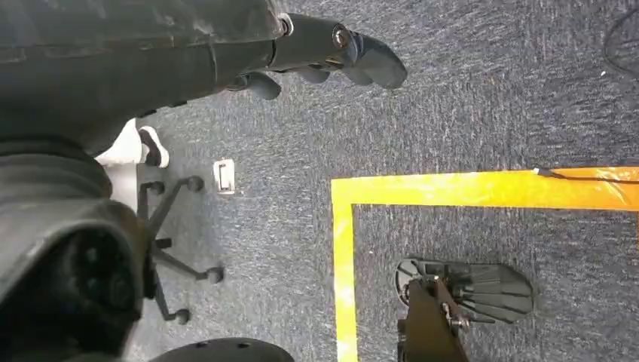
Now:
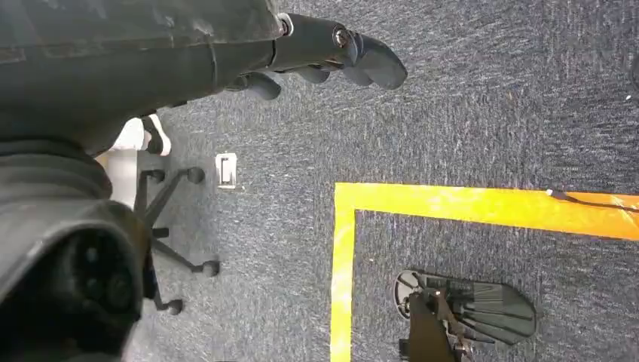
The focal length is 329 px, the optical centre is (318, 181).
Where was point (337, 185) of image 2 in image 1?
[333, 181]
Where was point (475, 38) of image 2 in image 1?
[455, 28]
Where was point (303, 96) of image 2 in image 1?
[294, 97]
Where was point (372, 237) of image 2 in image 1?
[370, 230]
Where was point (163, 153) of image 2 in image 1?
[162, 165]
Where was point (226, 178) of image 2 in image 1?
[225, 184]
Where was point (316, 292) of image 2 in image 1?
[319, 289]
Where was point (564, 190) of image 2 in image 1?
[550, 167]
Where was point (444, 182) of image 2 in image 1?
[436, 169]
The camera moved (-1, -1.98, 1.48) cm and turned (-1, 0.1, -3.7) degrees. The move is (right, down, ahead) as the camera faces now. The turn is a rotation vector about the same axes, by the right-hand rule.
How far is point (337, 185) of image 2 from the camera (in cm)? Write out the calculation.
Same point in image 1: (333, 181)
Lens distortion: small
Corrected for the turn = (333, 181) rotated by (1, -0.1, 3.7) degrees = (333, 176)
Parallax in y = 176 - 185 = -9 px, too small to triangulate
Estimated depth ≈ 76.4 cm
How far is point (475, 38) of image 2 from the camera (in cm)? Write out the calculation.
Same point in image 1: (455, 28)
Lens distortion: small
Corrected for the turn = (455, 28) rotated by (1, -0.1, 3.7) degrees = (465, 30)
Parallax in x = 465 - 475 = -10 px
Pixels from centre = 465 - 318 = 147 px
Depth = (focal length × move right - pixels from centre × move ahead) / parallax = (329 × (-1) - 147 × 1.48) / (-10) = (-329 - 217.56) / (-10) = -546.56 / (-10) = 54.7 cm
